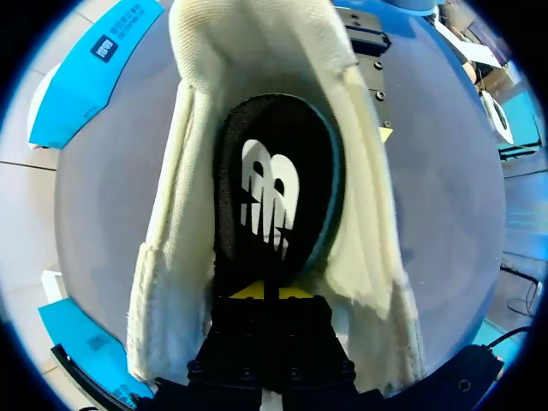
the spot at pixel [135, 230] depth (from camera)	14.9 cm
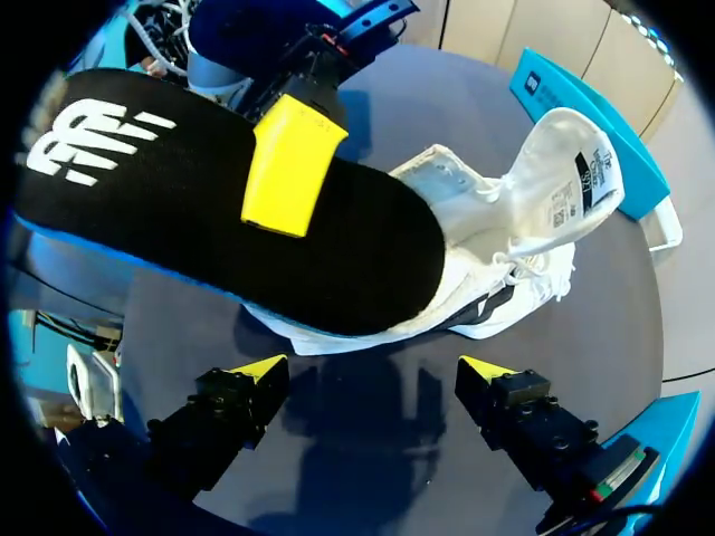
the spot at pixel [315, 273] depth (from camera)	6.9 cm
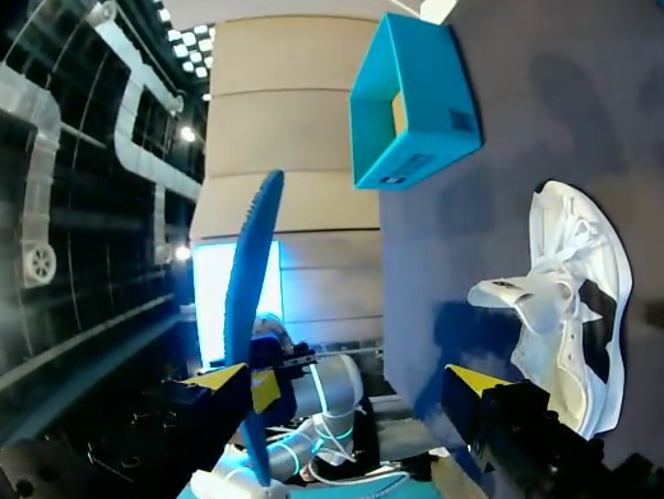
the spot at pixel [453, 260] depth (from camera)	49.5 cm
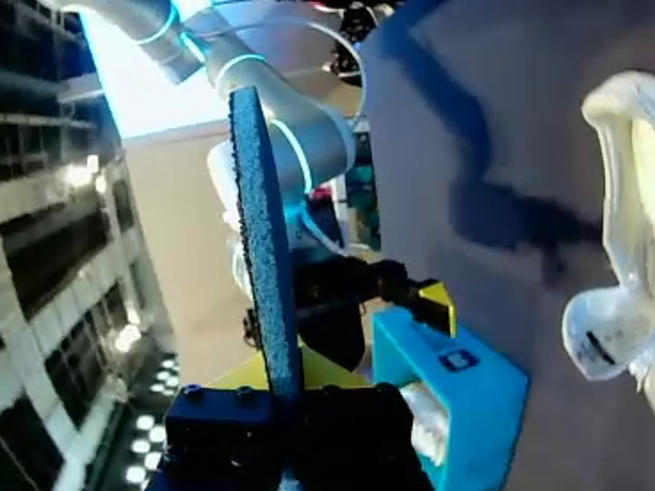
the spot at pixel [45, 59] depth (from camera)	410.4 cm
